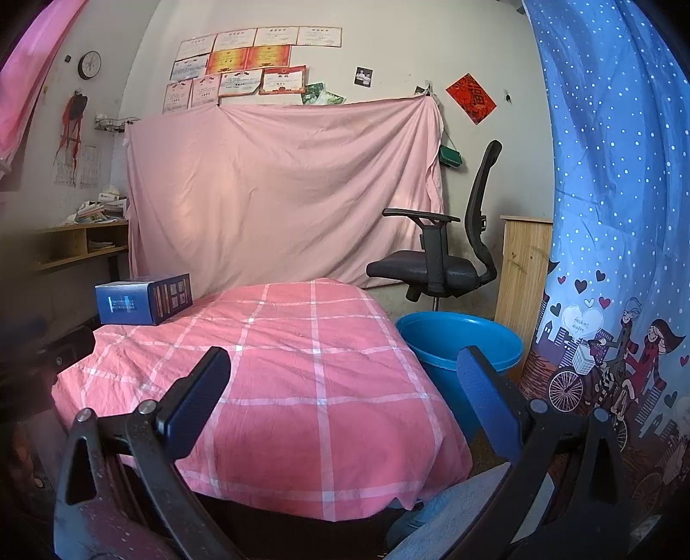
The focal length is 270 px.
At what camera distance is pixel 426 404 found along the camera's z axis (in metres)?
0.227

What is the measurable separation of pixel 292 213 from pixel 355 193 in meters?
0.350

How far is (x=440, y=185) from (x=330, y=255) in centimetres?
73.4

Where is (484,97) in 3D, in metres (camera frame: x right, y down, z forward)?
(1.004, -1.250, 1.344)

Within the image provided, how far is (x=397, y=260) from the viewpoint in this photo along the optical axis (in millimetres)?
1029

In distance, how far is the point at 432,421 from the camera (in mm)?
206

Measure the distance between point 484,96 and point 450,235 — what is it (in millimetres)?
1086

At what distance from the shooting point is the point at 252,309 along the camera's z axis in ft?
1.529

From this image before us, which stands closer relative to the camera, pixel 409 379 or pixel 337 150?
pixel 409 379

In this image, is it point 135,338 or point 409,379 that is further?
point 135,338

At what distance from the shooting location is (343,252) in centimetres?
139.9

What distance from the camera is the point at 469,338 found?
54.7 centimetres

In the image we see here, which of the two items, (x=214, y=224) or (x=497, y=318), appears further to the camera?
(x=214, y=224)

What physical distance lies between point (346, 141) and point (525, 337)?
125.5cm

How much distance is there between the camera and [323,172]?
1329 mm

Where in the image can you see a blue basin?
[459, 343]

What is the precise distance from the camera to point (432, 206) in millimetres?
1385

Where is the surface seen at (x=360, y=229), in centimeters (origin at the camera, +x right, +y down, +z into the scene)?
(10.4, -24.1, 138.8)
